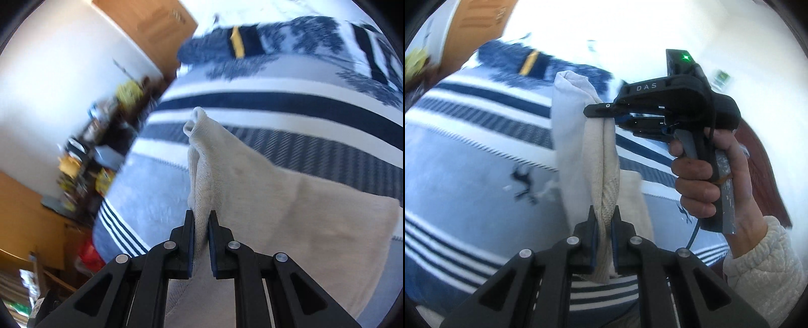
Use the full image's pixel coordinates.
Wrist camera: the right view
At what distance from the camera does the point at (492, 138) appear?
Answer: 32.7 cm or so.
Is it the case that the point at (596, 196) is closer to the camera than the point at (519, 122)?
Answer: yep
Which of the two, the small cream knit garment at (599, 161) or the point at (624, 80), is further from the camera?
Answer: The point at (624, 80) is deeper.
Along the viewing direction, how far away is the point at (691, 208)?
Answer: It's roughly 14.3 cm from the lens.
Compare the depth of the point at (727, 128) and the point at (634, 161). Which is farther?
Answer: The point at (634, 161).
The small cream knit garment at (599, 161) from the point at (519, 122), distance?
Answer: Around 40.9 cm.
